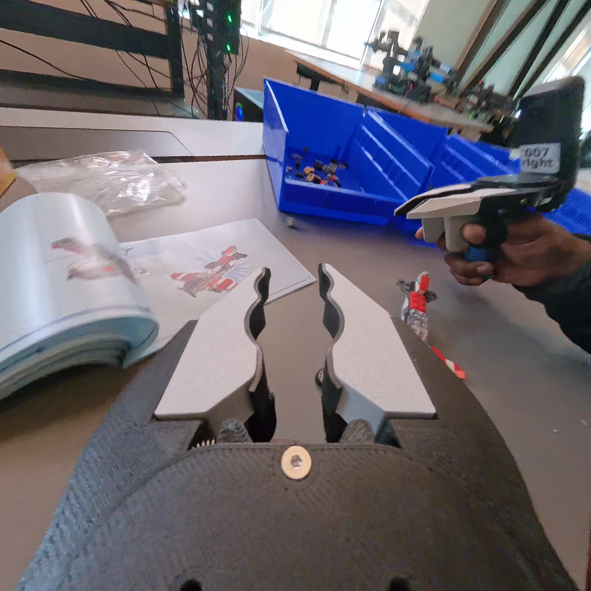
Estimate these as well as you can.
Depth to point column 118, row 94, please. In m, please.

1.42

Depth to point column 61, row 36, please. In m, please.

1.32

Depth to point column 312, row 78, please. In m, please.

2.04

